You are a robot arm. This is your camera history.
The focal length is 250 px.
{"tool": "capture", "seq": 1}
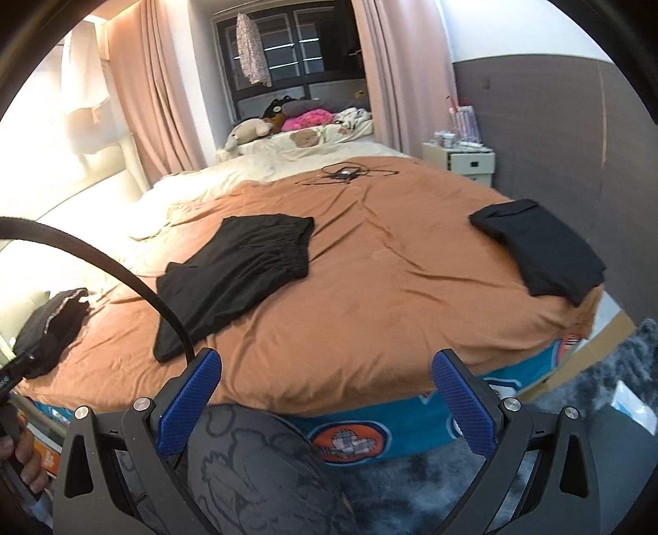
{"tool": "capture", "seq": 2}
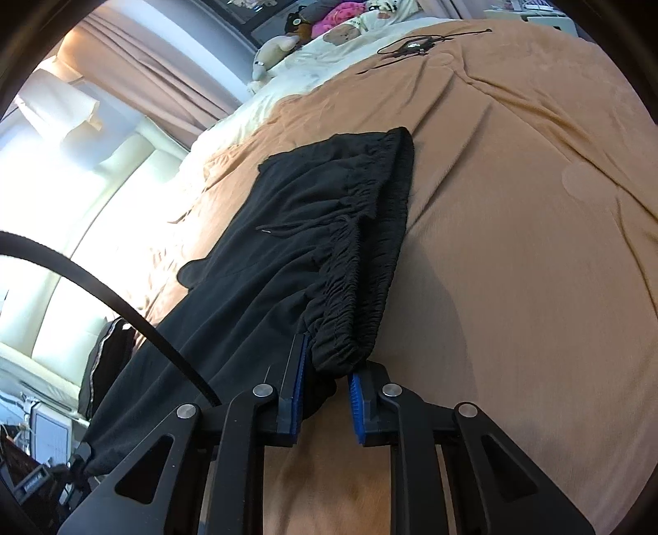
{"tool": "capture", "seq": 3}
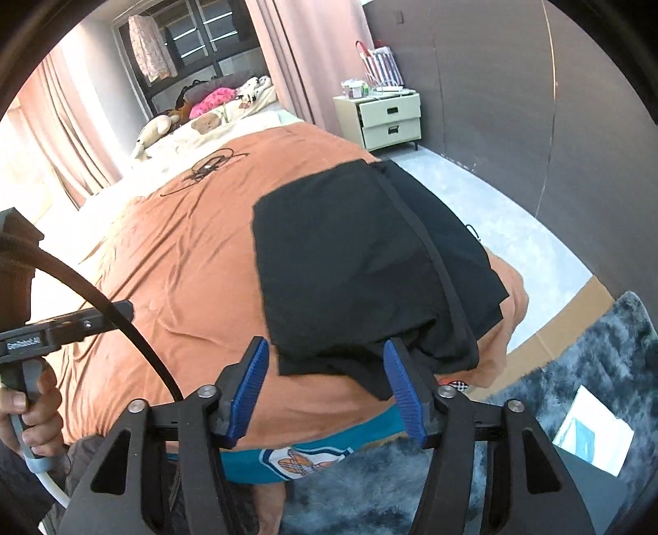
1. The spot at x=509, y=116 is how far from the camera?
around 27.5 inches
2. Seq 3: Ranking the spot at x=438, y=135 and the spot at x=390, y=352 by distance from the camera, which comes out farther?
the spot at x=438, y=135
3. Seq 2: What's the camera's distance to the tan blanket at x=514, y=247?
around 6.0 inches
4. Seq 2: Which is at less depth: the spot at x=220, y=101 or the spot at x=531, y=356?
the spot at x=531, y=356
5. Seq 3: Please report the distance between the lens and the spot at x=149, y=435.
around 2.1 inches
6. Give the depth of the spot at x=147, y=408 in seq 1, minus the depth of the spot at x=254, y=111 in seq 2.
-32.1 inches
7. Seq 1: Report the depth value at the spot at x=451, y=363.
around 3.6 inches
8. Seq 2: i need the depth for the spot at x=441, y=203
around 8.7 inches
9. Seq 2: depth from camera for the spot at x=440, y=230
around 8.0 inches
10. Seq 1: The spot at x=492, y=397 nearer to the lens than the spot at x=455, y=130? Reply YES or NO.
YES
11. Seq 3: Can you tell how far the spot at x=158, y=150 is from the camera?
around 46.7 inches
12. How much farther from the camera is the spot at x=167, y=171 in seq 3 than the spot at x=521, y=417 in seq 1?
38.6 inches
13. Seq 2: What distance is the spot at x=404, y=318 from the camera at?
around 7.0 inches
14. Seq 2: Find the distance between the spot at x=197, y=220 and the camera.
around 28.5 inches
